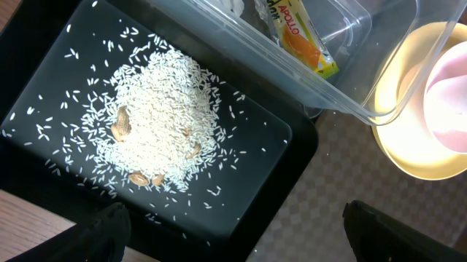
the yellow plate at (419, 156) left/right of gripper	right
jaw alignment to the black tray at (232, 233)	left: 0 cm, down: 15 cm
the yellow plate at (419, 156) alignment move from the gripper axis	right: 23 cm, down: 9 cm
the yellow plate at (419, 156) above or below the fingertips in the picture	above
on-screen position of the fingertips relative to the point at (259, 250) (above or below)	above
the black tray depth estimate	27 cm
